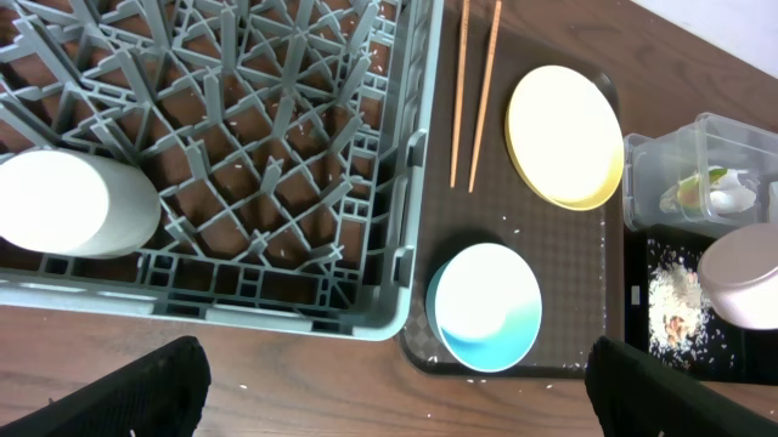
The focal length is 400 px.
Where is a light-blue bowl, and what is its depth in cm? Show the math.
Location: (490, 353)
Opposite edges: (447, 346), (528, 266)
Size in pixels = √((528 - 447)² + (346 - 266)²) = 114 px
Physical size ≈ 11.4 cm
Depth = focal length · physical size / size in pixels = 400 · 11.4 / 114 = 40.0 cm
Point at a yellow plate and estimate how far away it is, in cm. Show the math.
Location: (563, 131)
Opposite edges: (527, 75), (601, 203)
Size in pixels = √((601 - 527)² + (203 - 75)²) = 148 px
Physical size ≈ 18.3 cm
Depth = focal length · physical size / size in pixels = 400 · 18.3 / 148 = 49.5 cm
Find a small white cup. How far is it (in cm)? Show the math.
Location: (79, 199)
Opposite edges: (80, 153), (80, 255)
Size in pixels = 255 - 153 = 102 px
Physical size ≈ 6.0 cm
Depth = focal length · physical size / size in pixels = 400 · 6.0 / 102 = 23.5 cm
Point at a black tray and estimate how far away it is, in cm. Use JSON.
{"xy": [568, 243], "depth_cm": 48.0}
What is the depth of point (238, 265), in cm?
32.6
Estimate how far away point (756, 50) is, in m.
0.671
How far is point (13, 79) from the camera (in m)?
0.298
